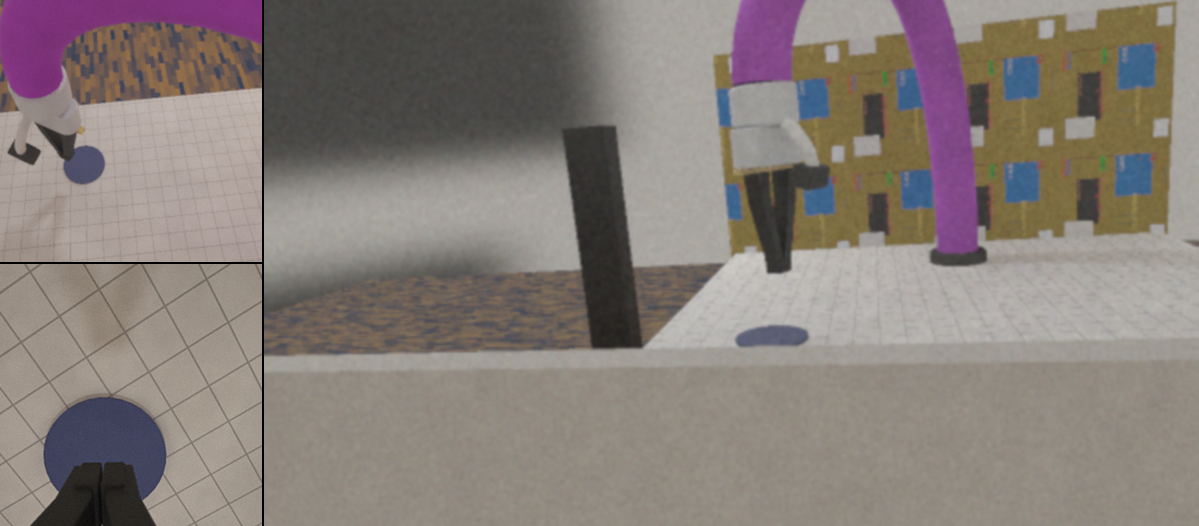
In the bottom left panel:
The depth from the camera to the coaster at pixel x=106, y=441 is 0.184 m.
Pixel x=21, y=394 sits 0.180 m from the camera.
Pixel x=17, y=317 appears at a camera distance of 0.171 m.
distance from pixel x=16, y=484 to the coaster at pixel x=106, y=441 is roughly 0.075 m
